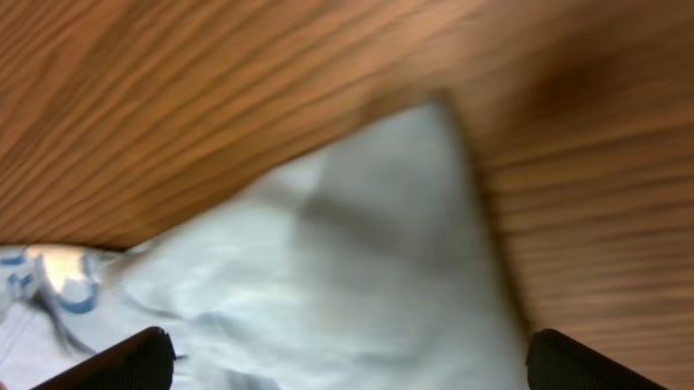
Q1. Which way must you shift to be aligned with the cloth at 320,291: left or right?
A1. left

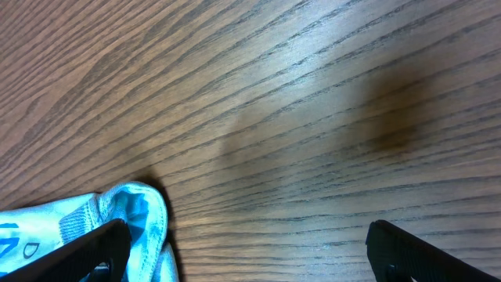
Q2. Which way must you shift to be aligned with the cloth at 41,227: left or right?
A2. left

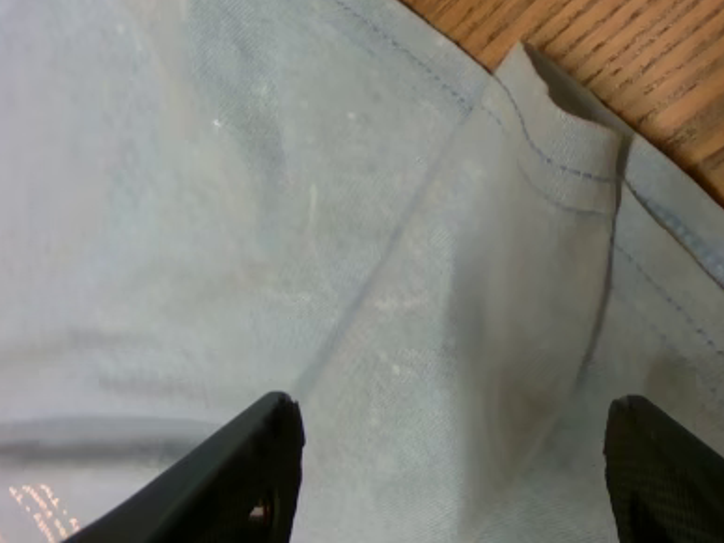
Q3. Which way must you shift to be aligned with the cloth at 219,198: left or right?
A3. left

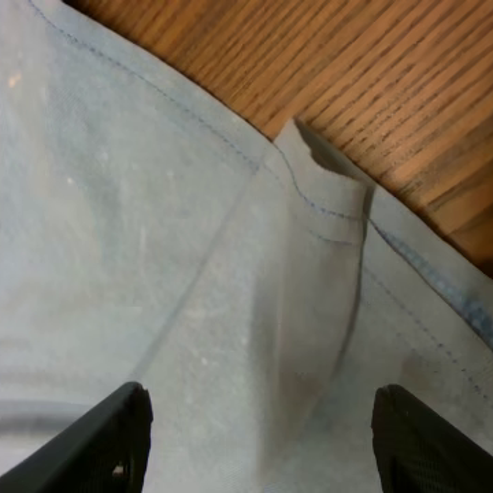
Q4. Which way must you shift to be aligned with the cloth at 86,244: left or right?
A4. left

